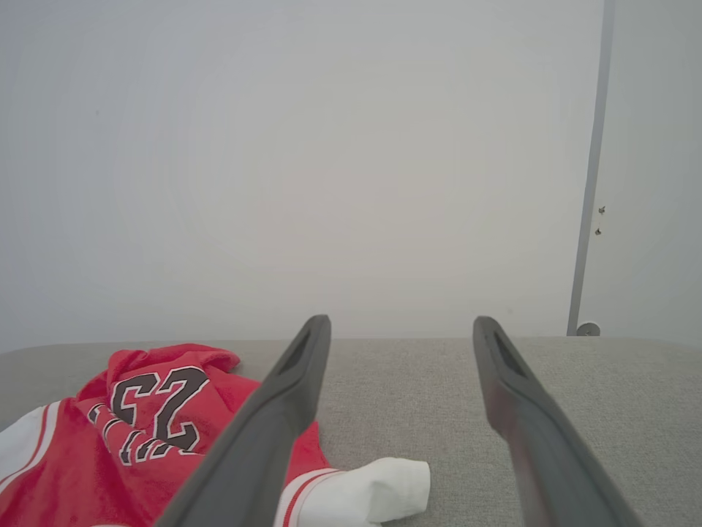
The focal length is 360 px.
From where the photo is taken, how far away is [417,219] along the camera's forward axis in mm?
574

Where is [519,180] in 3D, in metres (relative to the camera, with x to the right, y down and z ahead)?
(0.256, -0.126, 0.525)

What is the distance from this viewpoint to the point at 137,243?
0.671 metres

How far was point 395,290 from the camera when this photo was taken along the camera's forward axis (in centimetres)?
62.7

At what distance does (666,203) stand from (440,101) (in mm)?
410

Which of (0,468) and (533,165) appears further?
(533,165)

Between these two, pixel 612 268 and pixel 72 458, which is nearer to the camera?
pixel 72 458

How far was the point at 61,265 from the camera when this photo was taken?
2.353ft

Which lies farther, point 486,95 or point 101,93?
point 101,93

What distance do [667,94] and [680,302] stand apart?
0.363 m

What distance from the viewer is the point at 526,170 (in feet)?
1.697

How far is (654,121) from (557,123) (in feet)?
0.527

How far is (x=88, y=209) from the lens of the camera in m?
0.663

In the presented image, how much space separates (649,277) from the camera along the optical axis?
0.575m

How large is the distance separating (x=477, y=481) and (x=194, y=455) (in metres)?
0.206

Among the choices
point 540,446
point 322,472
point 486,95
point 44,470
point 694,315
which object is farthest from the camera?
point 694,315

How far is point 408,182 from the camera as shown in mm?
555

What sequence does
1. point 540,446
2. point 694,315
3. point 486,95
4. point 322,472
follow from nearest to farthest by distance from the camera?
point 540,446 → point 322,472 → point 486,95 → point 694,315

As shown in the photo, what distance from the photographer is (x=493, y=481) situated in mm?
264

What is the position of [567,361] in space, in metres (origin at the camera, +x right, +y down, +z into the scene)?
(0.249, 0.113, 0.390)

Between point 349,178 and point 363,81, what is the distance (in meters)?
0.139

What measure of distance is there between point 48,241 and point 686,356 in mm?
1006

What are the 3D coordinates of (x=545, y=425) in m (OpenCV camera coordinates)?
(0.038, 0.032, 0.066)
